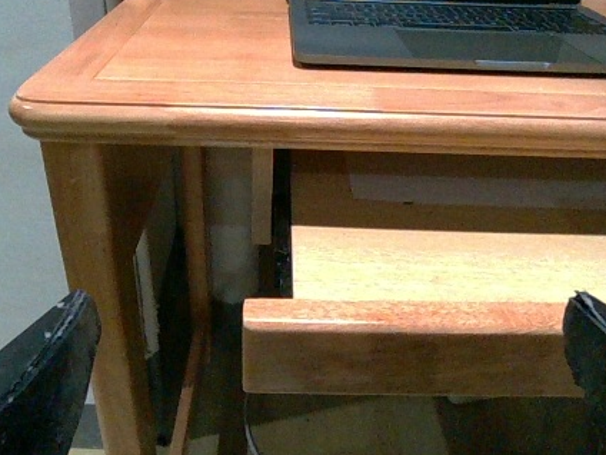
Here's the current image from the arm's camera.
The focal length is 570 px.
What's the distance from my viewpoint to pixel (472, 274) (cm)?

34.0 cm

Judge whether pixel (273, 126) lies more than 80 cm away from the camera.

no

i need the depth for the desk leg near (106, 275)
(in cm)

40.5 cm

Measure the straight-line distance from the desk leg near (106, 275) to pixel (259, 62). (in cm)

18.9 cm

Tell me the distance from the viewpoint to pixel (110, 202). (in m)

0.383 m

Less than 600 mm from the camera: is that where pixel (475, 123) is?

yes

